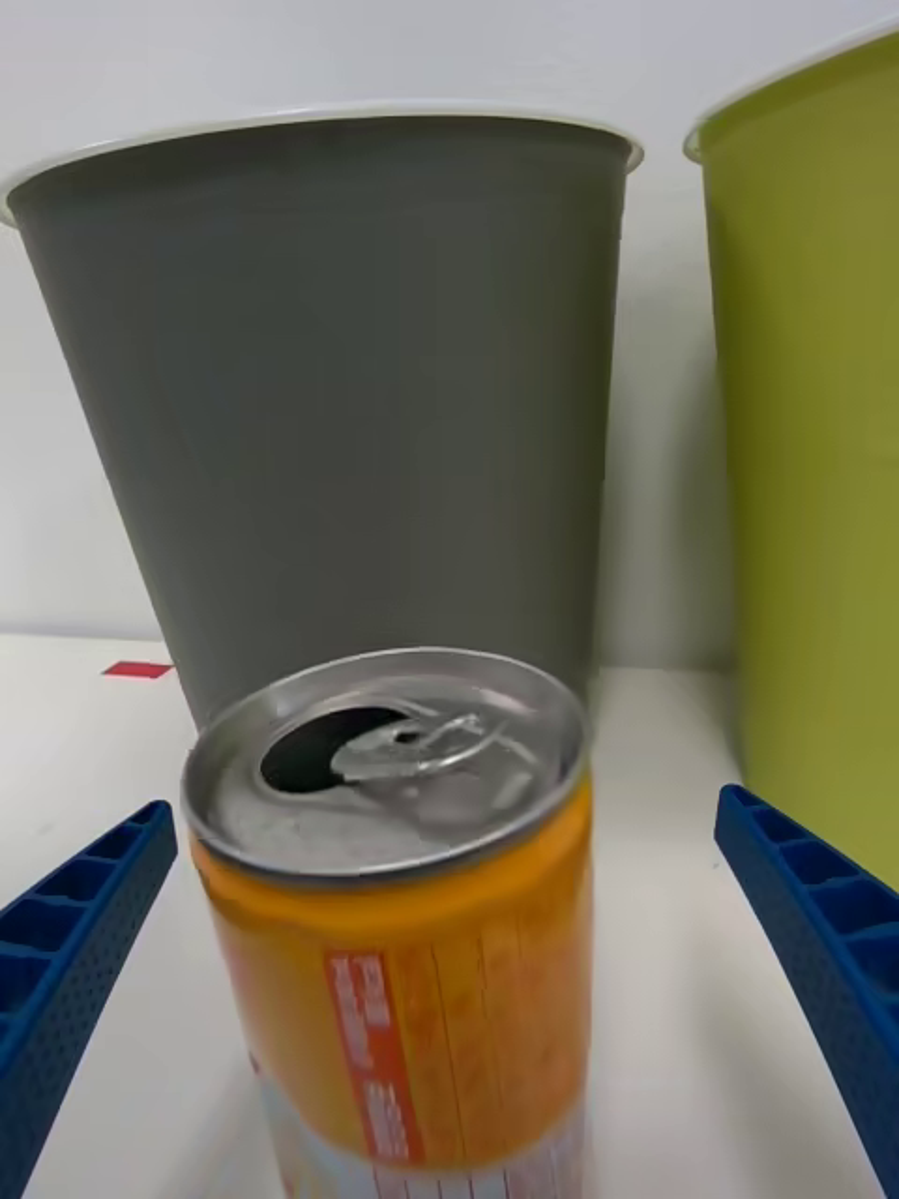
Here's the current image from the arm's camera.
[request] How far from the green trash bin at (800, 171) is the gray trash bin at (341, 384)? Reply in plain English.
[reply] The distance is about 121 mm.
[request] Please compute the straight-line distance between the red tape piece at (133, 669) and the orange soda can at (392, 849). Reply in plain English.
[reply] 437 mm
